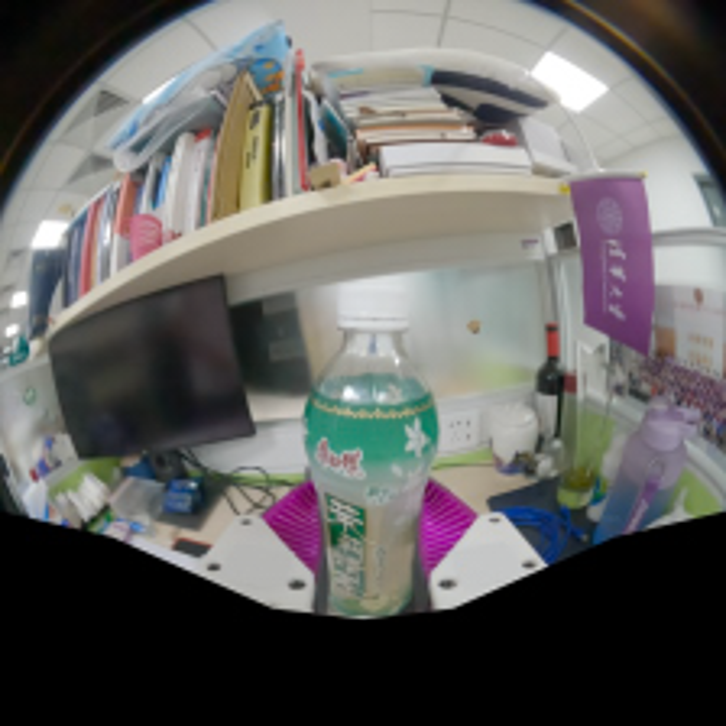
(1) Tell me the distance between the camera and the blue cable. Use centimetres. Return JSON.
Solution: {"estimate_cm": 31.6}
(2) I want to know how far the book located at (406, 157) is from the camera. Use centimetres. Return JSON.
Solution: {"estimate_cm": 24.3}
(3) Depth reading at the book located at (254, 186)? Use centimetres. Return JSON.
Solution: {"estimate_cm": 31.4}
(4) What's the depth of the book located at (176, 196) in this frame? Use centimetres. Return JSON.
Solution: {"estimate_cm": 29.3}
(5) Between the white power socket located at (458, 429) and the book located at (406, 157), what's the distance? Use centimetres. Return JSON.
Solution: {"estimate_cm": 48.7}
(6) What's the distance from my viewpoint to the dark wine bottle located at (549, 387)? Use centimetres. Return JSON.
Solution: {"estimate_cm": 46.0}
